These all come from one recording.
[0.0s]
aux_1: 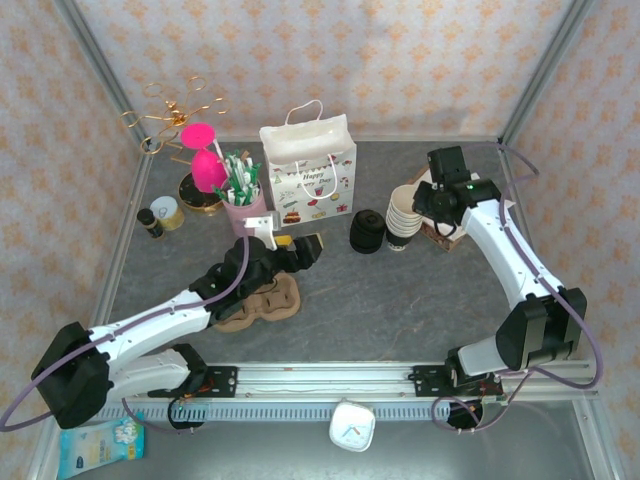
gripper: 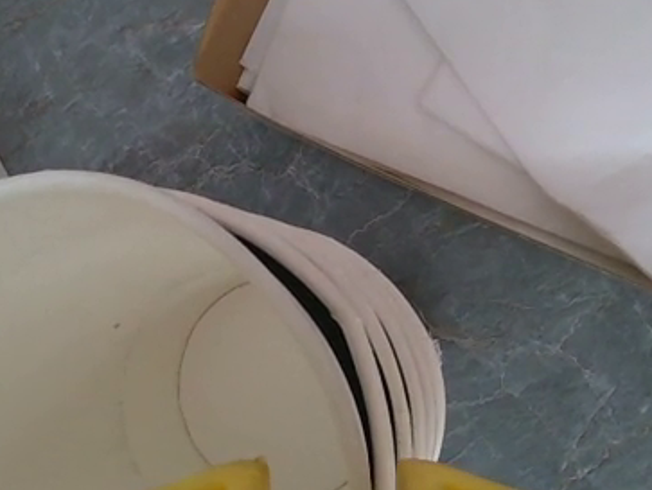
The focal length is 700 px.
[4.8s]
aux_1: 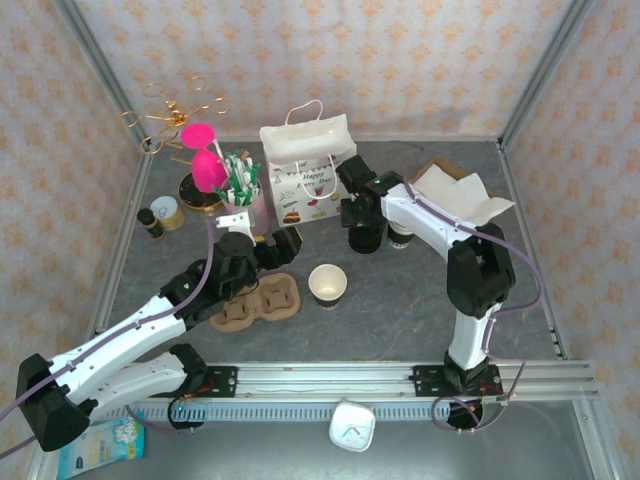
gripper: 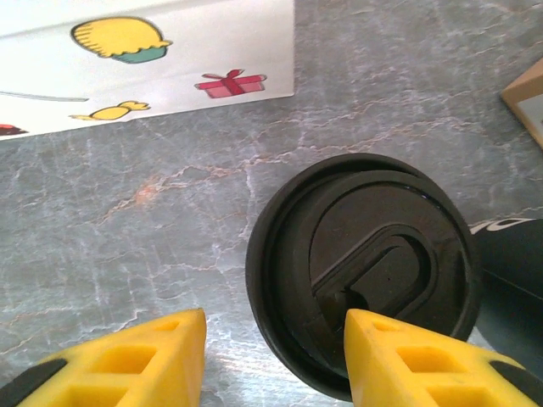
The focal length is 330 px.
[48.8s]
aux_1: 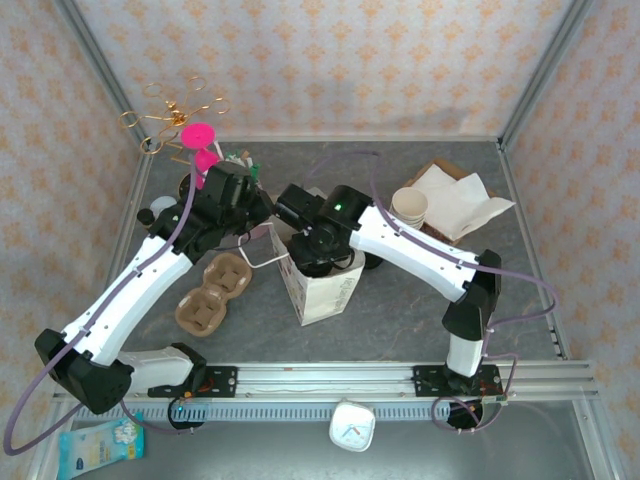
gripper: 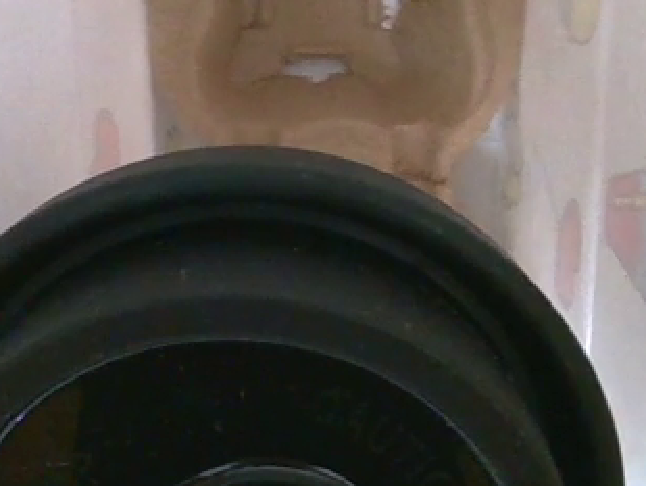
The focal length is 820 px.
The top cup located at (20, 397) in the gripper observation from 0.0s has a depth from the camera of 0.138 m.
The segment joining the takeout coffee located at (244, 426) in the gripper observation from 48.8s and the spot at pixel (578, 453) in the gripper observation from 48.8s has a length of 0.040 m.
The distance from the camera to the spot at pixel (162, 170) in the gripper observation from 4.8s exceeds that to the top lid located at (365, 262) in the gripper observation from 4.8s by 0.084 m.
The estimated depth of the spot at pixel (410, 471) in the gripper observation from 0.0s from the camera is 0.086 m.
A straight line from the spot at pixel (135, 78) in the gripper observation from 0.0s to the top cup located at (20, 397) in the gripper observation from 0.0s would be 0.202 m long.
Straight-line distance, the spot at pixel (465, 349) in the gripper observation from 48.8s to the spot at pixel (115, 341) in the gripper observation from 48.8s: 0.034 m.
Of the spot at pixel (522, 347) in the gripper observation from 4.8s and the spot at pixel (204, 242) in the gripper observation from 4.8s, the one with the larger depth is the spot at pixel (204, 242) in the gripper observation from 4.8s.
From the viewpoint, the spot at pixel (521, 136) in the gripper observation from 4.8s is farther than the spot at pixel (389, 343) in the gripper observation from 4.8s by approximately 0.112 m.
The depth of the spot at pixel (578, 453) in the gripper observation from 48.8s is 0.094 m.
